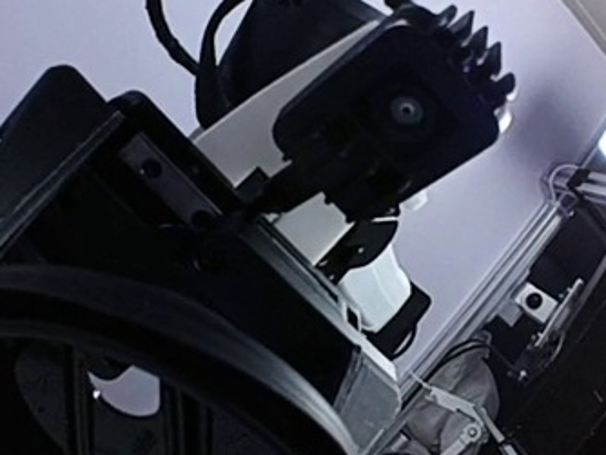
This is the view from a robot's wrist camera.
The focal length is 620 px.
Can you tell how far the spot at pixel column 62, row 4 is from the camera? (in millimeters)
Around 629mm.
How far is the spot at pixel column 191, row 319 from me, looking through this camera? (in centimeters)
Around 7.8cm.
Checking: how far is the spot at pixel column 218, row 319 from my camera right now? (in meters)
Around 0.082m.
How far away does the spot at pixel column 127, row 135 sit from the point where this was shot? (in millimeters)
Around 158mm.
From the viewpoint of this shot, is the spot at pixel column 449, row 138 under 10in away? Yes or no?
Yes.
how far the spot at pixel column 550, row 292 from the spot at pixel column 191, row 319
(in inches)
Around 33.5in.
